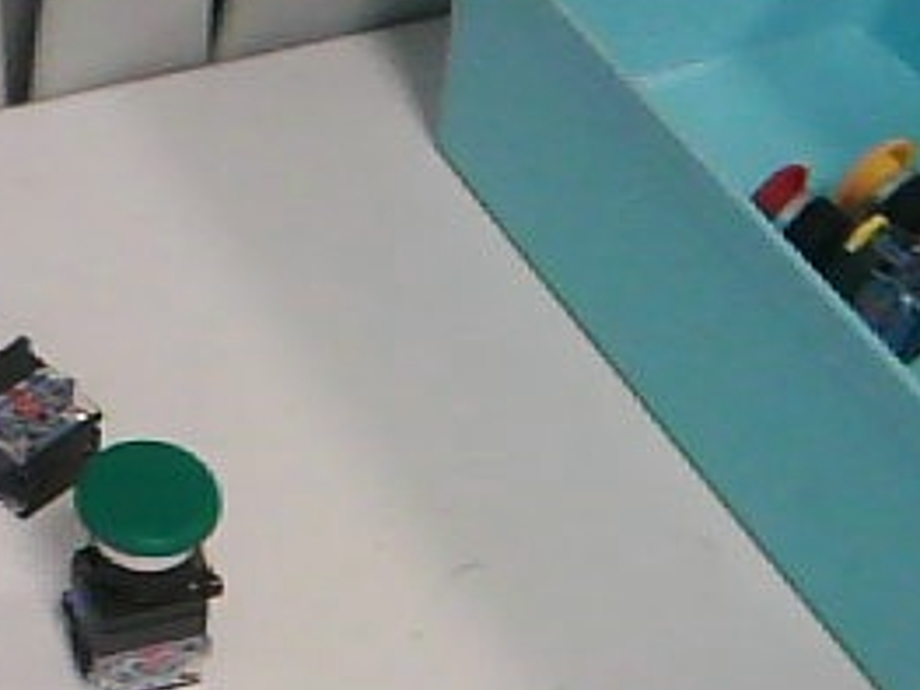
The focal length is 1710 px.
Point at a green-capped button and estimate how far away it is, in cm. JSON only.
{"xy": [148, 502], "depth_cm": 44.1}
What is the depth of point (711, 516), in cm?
56.3
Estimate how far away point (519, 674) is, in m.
0.516
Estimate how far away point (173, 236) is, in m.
0.607
